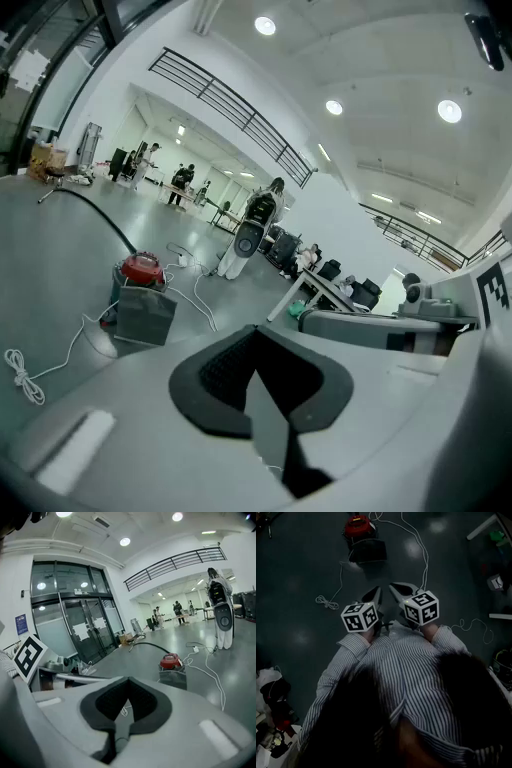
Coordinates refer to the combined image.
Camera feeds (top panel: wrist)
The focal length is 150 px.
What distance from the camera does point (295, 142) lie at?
4.672m

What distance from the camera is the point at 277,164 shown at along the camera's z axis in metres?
4.718

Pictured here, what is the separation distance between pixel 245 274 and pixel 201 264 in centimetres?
91.2

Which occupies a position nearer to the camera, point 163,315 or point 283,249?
point 163,315

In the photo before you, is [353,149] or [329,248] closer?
[329,248]

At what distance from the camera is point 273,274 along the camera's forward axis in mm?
3735

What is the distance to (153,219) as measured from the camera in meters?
2.334

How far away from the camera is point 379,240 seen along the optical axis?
3.291m

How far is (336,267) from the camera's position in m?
3.651

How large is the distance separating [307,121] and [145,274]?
6760 mm

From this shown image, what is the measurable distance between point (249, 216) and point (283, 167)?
4231 mm

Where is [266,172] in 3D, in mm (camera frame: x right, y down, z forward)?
(364, -2852, 4746)

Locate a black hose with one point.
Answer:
(99,213)

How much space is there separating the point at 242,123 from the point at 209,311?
4935 millimetres

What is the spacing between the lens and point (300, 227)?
15.497 feet

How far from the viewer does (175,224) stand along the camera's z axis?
2794 mm

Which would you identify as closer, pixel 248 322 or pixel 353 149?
pixel 248 322

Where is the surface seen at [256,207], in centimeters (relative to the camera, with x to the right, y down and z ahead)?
(0.7, -58.9, 177.5)
